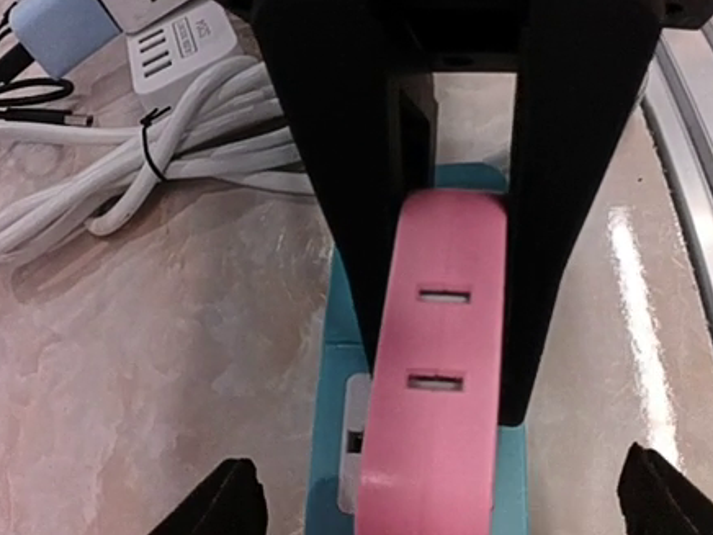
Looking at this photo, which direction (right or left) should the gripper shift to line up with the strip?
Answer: left
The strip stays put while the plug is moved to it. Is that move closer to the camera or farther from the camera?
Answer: farther
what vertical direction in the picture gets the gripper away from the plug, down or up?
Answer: down
